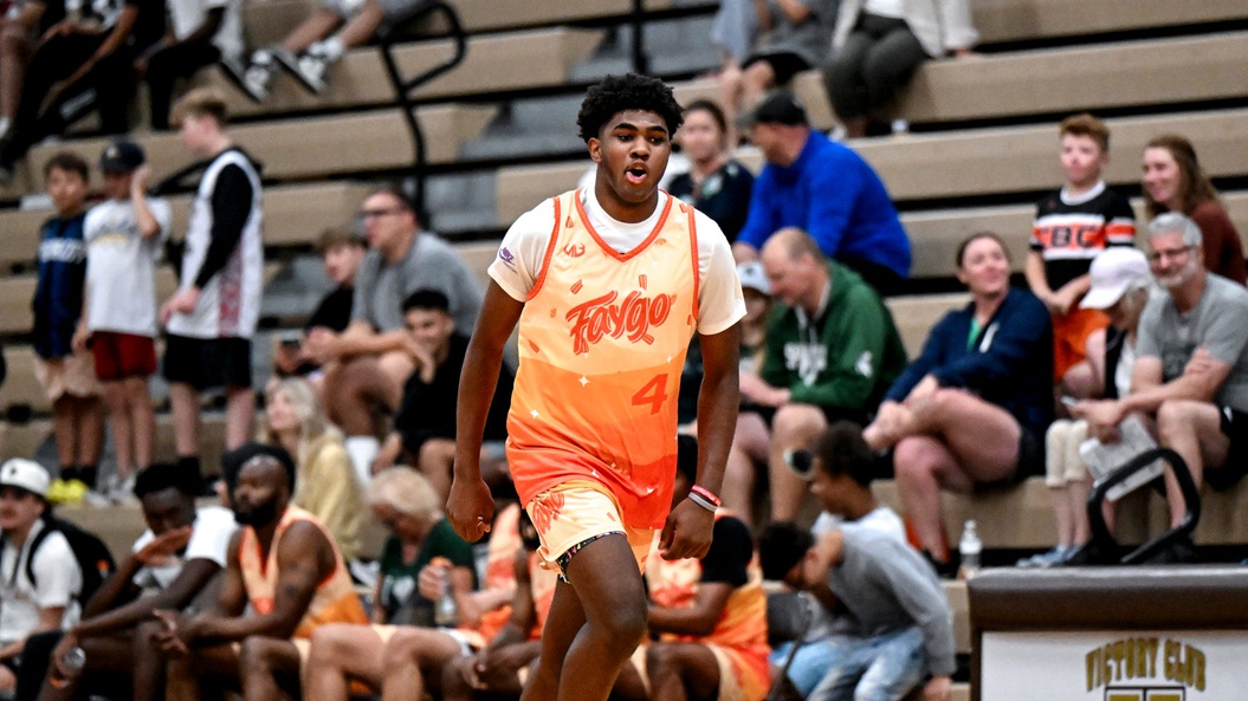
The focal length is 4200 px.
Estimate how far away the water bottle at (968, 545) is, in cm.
1670.3
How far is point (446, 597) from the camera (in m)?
17.59
